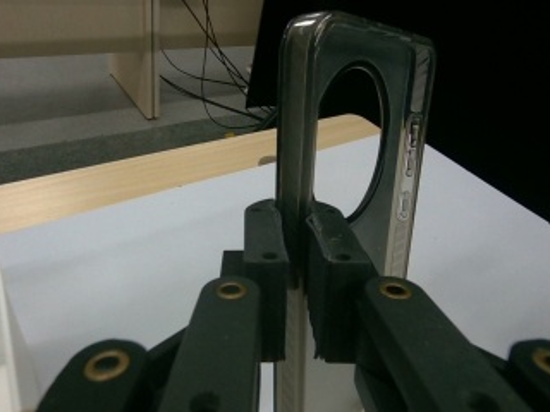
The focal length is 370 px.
> Checking: how far is pixel column 239, row 105 from my camera right now?
~78.5in.
> What's the distance to pixel column 454, row 272 from the camera position?
~15.5in.
> Measure the straight-line distance from pixel column 239, row 105 to pixel column 454, row 272.
~69.0in.
> distance camera pixel column 128, row 60
~68.4in.
